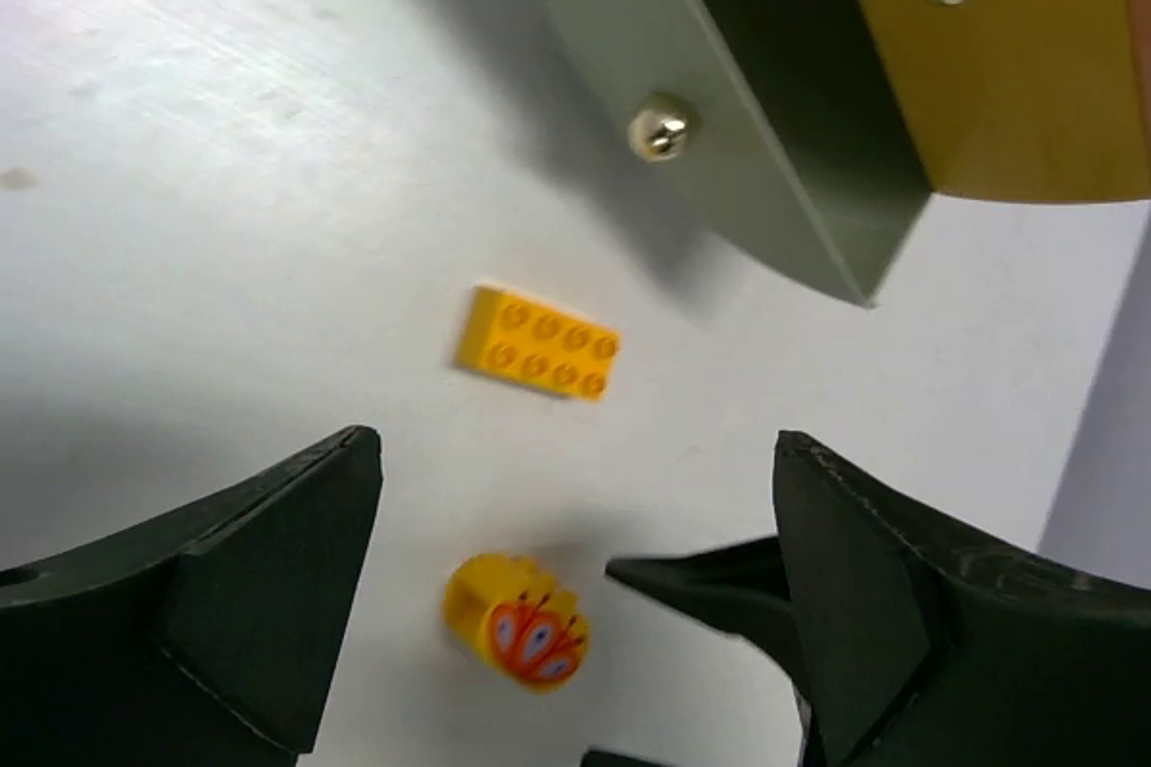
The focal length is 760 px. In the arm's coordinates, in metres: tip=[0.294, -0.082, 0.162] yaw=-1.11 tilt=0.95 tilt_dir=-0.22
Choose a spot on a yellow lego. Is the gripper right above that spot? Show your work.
Yellow lego: at (519, 339)
Going straight down, the gripper lands at: (300, 345)
Error right in the image ≈ 0.077 m
Error up in the image ≈ -0.004 m
Image right, in the arm's axes = (cos(yaw), sin(yaw)) = (cos(-1.11), sin(-1.11)) = (0.445, -0.896)
Image up, in the arm's axes = (-sin(yaw), cos(yaw)) = (0.896, 0.445)
Move = error right × image right + error up × image up = 0.077 × (0.445, -0.896) + (-0.004) × (0.896, 0.445) = (0.031, -0.071) m
Goal = tip + move = (0.294, -0.082) + (0.031, -0.071) = (0.325, -0.153) m
Distance to move = √(0.031² + (-0.071)²) = 0.077 m
Lined up (within 0.02 m)? 0.077 ≥ 0.02, so no
